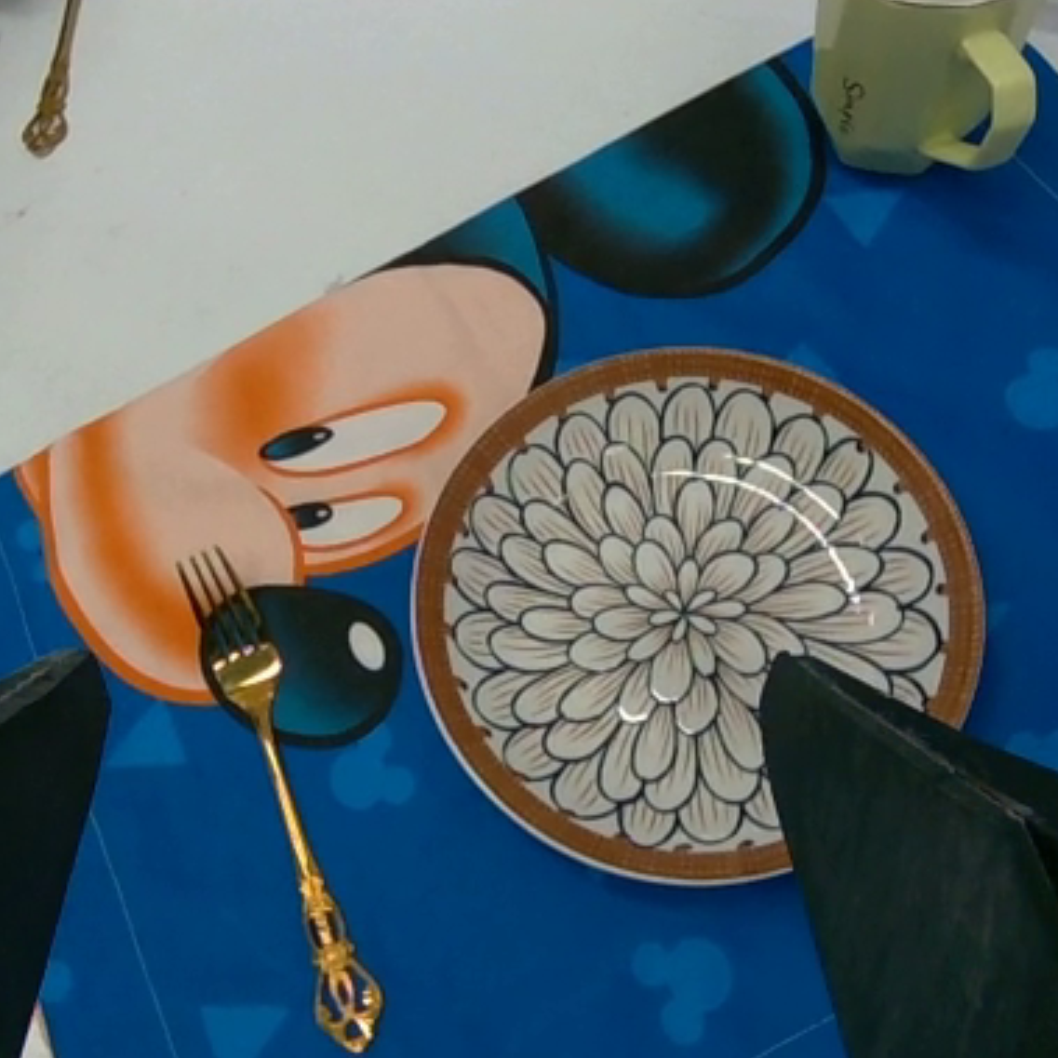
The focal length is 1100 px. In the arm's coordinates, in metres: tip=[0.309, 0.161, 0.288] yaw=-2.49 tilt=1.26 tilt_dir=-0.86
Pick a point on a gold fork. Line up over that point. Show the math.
Gold fork: pixel (247, 660)
Going straight down, the gripper lands at: (570, 861)
Gap right in the picture ≈ -0.133 m
Gap up in the picture ≈ 0.086 m
Picture right, in the arm's axes = (cos(yaw), sin(yaw)) = (cos(-2.49), sin(-2.49)) = (-0.795, -0.606)
Picture up, in the arm's axes = (-sin(yaw), cos(yaw)) = (0.606, -0.795)
Move = gap right * picture right + gap up * picture up = -0.133 * (-0.795, -0.606) + 0.086 * (0.606, -0.795) = (0.158, 0.012) m
New position = tip + move = (0.309, 0.161) + (0.158, 0.012) = (0.467, 0.173) m
Distance to move = sqrt(0.158^2 + 0.012^2) = 0.158 m
Lined up to begin with (within 0.02 m)? 0.158 >= 0.02, so no
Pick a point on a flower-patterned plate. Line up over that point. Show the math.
Flower-patterned plate: pixel (688, 515)
Going straight down, the gripper lands at: (570, 861)
Gap right in the picture ≈ 0.052 m
Gap up in the picture ≈ 0.135 m
Picture right, in the arm's axes = (cos(yaw), sin(yaw)) = (cos(-2.49), sin(-2.49)) = (-0.795, -0.606)
Picture up, in the arm's axes = (-sin(yaw), cos(yaw)) = (0.606, -0.795)
Move = gap right * picture right + gap up * picture up = 0.052 * (-0.795, -0.606) + 0.135 * (0.606, -0.795) = (0.040, -0.139) m
New position = tip + move = (0.309, 0.161) + (0.040, -0.139) = (0.349, 0.022) m
Distance to move = sqrt(0.040^2 + (-0.139)^2) = 0.145 m
Lined up to begin with (within 0.02 m)? 0.145 >= 0.02, so no
